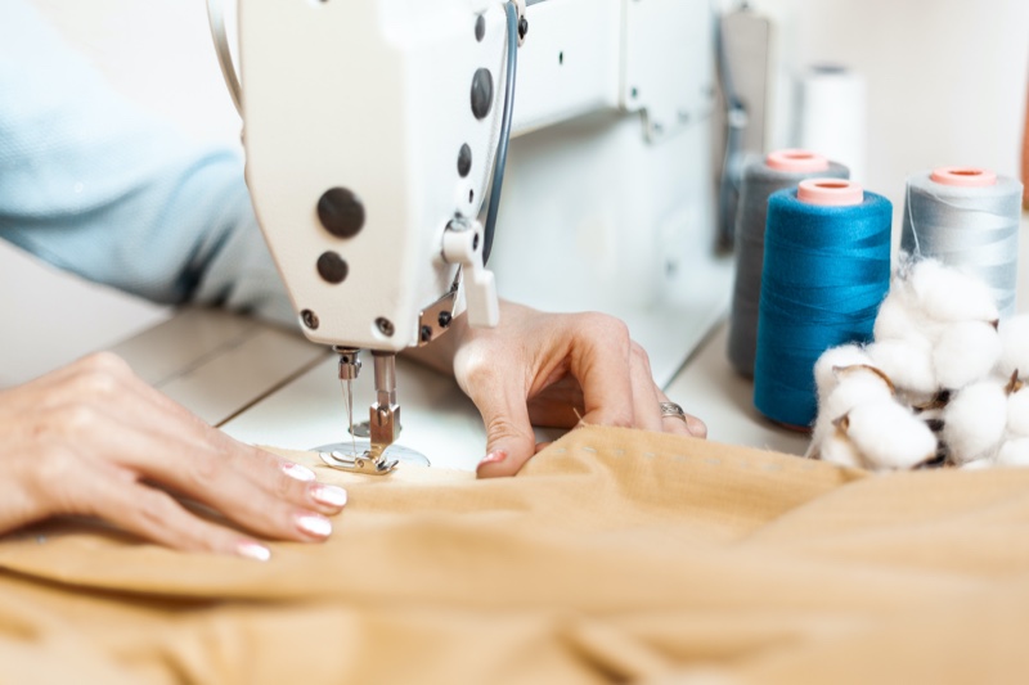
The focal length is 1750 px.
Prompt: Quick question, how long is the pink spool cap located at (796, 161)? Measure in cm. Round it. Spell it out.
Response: three centimetres

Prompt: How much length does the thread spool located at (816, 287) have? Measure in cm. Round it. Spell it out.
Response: eleven centimetres

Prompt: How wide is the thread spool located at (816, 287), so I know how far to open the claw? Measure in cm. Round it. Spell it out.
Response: five centimetres

